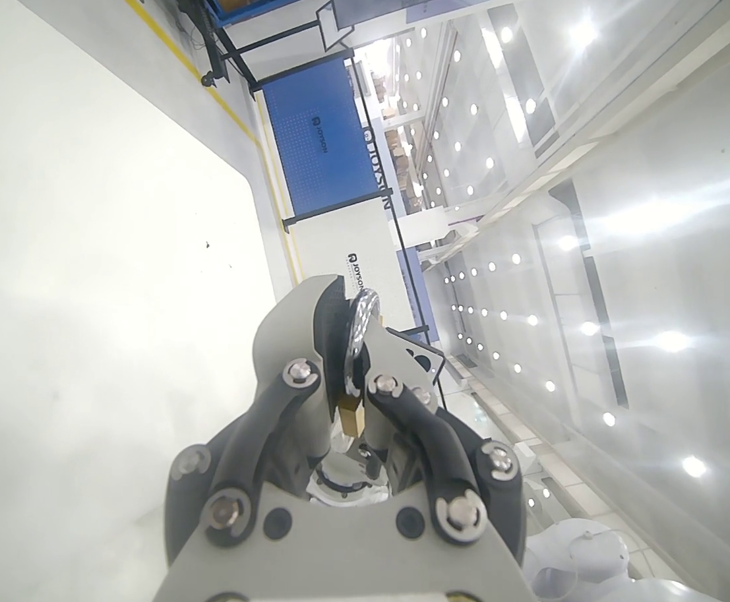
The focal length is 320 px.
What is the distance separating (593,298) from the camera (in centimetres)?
448.3

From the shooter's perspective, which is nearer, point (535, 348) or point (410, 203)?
point (535, 348)

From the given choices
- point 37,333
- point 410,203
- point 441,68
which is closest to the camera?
point 37,333

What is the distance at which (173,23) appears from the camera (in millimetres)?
1897

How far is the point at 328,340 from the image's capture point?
11.1 cm

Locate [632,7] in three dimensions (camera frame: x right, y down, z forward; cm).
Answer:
(262.8, -287.8, 283.8)

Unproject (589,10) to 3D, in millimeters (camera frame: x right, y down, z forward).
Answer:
(2416, -3125, 3190)

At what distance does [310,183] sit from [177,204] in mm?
3001

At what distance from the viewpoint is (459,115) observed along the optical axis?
548.7cm

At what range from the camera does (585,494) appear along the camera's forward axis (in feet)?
15.61

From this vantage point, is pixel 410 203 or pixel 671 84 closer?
pixel 671 84

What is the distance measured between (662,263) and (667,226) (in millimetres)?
420

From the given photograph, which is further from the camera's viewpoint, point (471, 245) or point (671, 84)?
point (471, 245)

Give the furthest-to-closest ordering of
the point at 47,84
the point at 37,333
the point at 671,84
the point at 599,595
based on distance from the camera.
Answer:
the point at 671,84 > the point at 599,595 > the point at 47,84 > the point at 37,333

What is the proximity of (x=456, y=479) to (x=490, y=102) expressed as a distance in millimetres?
5911

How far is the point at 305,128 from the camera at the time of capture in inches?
127.50

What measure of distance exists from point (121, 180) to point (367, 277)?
9.352ft

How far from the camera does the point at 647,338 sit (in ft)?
12.81

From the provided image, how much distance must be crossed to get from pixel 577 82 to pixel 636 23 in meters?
0.80

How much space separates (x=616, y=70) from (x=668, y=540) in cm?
576.9

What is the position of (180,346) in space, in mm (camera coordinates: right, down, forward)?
(-234, 58, 387)

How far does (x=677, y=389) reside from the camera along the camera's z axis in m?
3.67

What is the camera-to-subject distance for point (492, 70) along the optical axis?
4.50m
